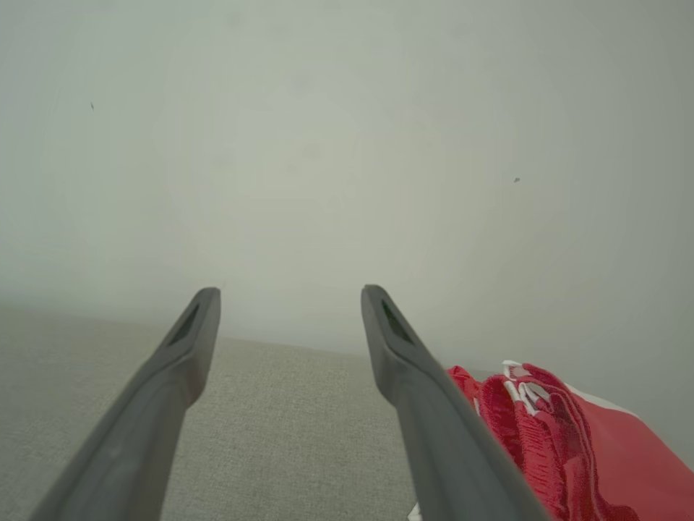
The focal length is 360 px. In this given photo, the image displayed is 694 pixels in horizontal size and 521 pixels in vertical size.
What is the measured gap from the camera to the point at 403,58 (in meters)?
0.448

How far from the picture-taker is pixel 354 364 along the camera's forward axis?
39.2 centimetres

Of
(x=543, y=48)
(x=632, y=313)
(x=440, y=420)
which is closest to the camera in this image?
(x=440, y=420)

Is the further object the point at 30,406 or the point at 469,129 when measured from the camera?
the point at 469,129

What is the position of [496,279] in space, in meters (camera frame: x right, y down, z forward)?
(0.211, 0.028, 0.532)

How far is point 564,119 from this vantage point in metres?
0.472

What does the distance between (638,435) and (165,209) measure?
0.582 m

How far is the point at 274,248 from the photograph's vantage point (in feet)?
1.692

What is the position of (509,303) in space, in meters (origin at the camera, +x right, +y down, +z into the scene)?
(0.235, 0.064, 0.542)

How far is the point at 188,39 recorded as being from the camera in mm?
435

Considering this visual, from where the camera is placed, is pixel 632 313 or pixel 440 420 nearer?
pixel 440 420

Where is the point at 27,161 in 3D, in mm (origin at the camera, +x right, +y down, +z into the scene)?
(-473, -151, 473)

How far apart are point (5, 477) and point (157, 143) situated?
1.368 ft

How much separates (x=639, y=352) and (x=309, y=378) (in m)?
0.524

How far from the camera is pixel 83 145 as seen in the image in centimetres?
47.0

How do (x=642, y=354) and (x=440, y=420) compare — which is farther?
(x=642, y=354)

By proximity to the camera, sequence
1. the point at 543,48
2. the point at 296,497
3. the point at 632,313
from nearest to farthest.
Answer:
the point at 296,497 → the point at 543,48 → the point at 632,313

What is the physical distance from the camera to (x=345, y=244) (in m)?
0.515

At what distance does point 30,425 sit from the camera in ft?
0.750

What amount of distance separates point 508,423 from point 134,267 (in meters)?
0.534

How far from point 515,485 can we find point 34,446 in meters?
0.312

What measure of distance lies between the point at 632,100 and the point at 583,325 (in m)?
0.301

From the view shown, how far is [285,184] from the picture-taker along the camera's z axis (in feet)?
1.607
